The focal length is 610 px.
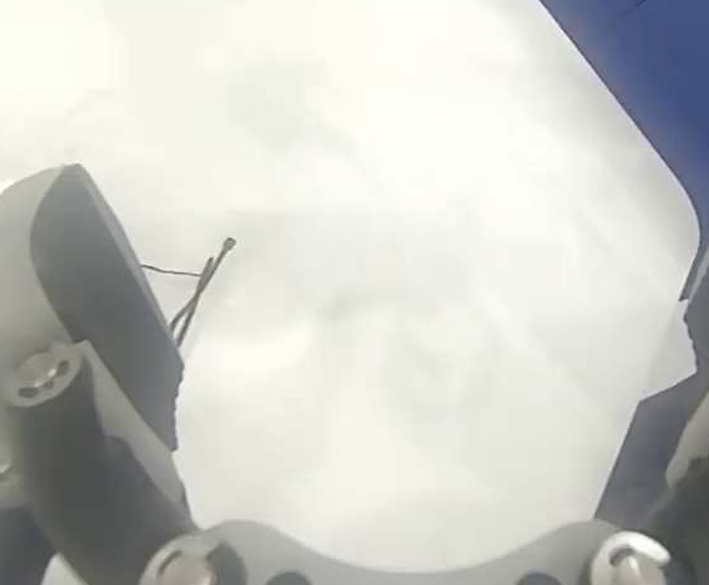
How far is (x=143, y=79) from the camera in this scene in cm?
30.0

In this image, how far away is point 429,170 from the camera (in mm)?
375

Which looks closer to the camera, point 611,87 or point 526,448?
point 526,448

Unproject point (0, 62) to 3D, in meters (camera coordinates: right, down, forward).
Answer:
(-0.159, -0.103, 0.269)

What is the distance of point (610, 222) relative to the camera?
0.452m

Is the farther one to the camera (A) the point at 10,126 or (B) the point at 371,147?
(B) the point at 371,147

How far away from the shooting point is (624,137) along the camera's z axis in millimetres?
502

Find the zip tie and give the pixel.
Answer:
(200, 281)

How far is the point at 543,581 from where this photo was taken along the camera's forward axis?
65mm

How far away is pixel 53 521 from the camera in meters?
0.073

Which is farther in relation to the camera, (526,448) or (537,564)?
(526,448)

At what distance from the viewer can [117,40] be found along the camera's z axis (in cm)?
29.8

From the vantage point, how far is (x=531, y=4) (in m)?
0.494

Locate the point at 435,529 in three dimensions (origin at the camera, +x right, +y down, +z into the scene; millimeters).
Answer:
(40, 113, 306)

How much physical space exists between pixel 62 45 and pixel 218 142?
3.34 inches

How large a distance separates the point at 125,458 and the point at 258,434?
0.205 m

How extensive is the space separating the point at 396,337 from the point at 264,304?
74mm

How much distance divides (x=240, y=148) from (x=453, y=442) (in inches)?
7.44
